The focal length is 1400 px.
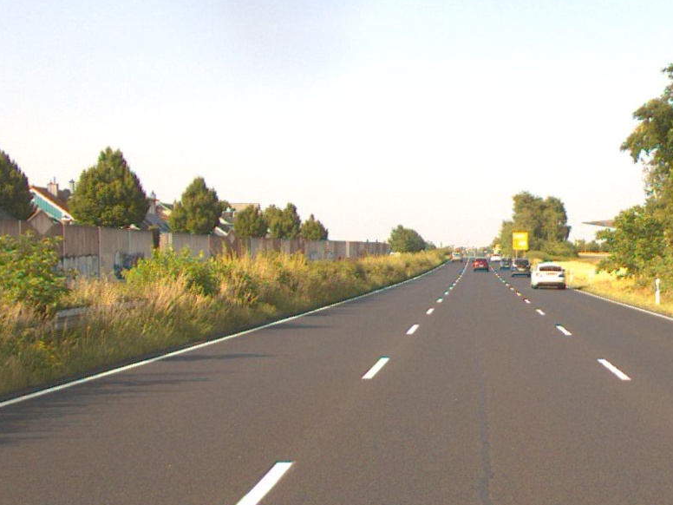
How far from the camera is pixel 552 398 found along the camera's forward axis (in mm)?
15727

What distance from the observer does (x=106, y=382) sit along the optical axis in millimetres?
18333

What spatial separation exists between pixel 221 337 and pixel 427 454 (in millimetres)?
18036

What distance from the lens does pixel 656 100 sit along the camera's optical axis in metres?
52.8

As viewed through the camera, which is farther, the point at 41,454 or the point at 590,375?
the point at 590,375

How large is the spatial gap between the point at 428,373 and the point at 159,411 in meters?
5.70

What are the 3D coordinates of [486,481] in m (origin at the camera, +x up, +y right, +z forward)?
(-1.56, 1.06, 9.94)

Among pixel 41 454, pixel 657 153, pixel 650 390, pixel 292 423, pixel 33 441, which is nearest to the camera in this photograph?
pixel 41 454

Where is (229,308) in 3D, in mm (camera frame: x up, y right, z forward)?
(-1316, -2586, 34845)

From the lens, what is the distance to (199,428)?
13232 mm

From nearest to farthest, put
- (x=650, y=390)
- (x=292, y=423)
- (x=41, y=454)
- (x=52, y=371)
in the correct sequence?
(x=41, y=454)
(x=292, y=423)
(x=650, y=390)
(x=52, y=371)

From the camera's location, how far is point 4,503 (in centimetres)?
926

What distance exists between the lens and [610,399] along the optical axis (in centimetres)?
1600

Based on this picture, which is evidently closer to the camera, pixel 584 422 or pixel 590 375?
pixel 584 422

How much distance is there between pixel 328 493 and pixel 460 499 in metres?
0.89

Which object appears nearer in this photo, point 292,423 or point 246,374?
point 292,423

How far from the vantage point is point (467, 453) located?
11.3 m

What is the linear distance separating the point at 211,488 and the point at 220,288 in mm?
22378

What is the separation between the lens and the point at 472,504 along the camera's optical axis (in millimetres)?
8978

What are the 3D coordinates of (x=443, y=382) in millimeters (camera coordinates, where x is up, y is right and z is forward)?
(-1592, 1376, 18019)

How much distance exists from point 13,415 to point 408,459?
207 inches

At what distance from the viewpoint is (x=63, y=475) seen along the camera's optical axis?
10.4 metres

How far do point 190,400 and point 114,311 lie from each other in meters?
8.52
